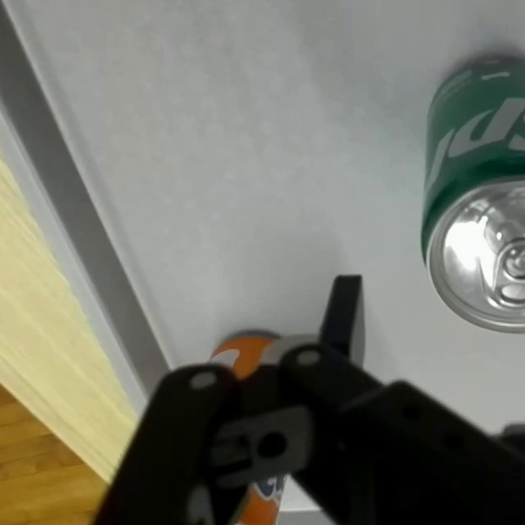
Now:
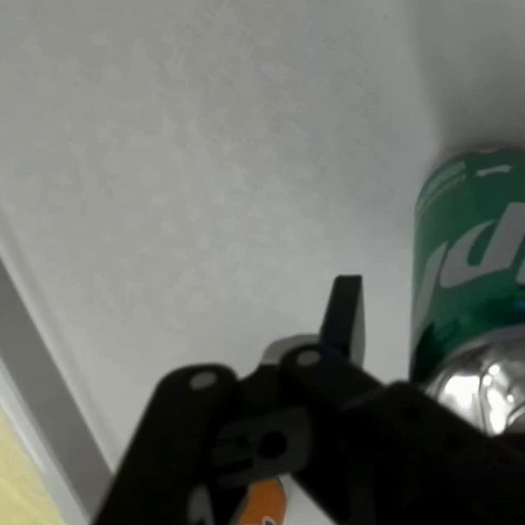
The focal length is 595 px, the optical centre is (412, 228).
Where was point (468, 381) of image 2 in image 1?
[466, 225]
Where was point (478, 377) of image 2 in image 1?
[475, 222]
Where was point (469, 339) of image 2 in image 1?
[467, 190]
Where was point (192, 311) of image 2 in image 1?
[234, 204]
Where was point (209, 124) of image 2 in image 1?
[253, 35]
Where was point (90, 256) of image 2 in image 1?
[148, 153]
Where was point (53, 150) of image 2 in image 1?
[118, 57]
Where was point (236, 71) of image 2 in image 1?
out of view
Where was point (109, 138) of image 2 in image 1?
[166, 47]
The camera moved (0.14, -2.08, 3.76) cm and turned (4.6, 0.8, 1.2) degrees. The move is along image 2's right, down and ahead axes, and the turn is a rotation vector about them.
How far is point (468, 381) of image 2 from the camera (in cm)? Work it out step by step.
Same point in image 1: (466, 225)
Lens distortion: small
Without the rotation = (466, 225) rotated by (-4.6, -0.8, -1.2) degrees = (458, 272)
Shift in y = 272 − 381 = -109 px
Pixels from centre = 272 − 228 = 44 px
Depth = (focal length × move down − pixels from centre × move ahead) ÷ shift = (595 × (-2.08) − 44 × 3.76) ÷ (-109) = (-1237.6 − 165.44) ÷ (-109) = -1403.04 ÷ (-109) = 12.9 cm
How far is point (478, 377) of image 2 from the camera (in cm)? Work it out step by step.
Same point in image 1: (475, 222)
Lens distortion: small
Without the rotation = (475, 222) rotated by (-4.6, -0.8, -1.2) degrees = (467, 269)
Shift in y = 269 − 377 = -108 px
Pixels from centre = 269 − 228 = 41 px
Depth = (focal length × move down − pixels from centre × move ahead) ÷ shift = (595 × (-2.08) − 41 × 3.76) ÷ (-108) = (-1237.6 − 154.16) ÷ (-108) = -1391.76 ÷ (-108) = 12.9 cm
